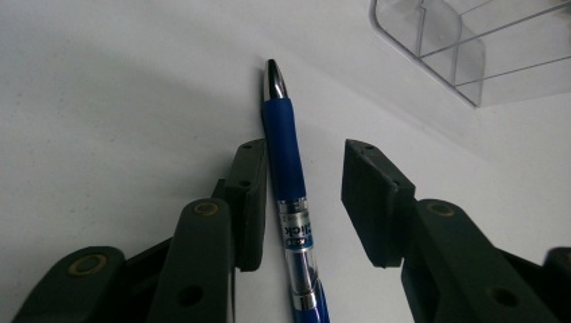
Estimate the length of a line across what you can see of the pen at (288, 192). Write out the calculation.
Physical span ≈ 1.1 cm
Opposite edges: (274, 195), (305, 189)
Apparent span = √((305 − 274)² + (195 − 189)²) = 32 px
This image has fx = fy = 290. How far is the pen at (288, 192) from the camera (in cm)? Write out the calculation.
Depth = focal length × physical span / apparent span = 290 × 1.1 / 32 = 10.0 cm
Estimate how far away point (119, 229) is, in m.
0.09
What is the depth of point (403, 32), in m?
0.17
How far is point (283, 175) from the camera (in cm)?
10.0
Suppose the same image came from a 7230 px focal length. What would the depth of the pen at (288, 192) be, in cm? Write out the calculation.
Depth = focal length × physical span / apparent span = 7230 × 1.1 / 32 = 248.5 cm
